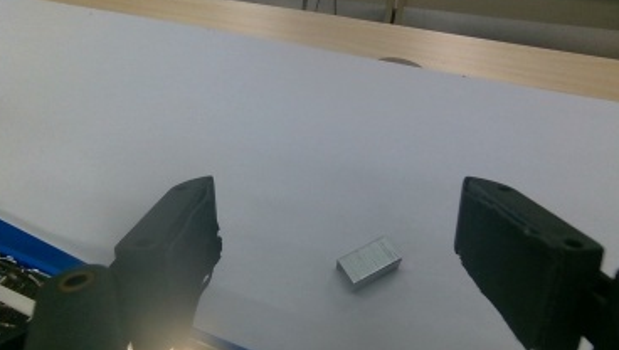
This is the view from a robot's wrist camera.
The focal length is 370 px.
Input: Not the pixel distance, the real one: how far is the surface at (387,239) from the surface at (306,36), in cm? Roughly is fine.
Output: 24 cm
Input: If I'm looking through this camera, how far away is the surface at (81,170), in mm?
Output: 190 mm
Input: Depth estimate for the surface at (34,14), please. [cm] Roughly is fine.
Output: 31 cm
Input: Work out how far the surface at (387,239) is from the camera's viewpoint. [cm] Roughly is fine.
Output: 16 cm
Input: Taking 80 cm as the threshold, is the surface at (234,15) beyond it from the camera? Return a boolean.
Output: false
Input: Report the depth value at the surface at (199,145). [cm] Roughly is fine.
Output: 20 cm
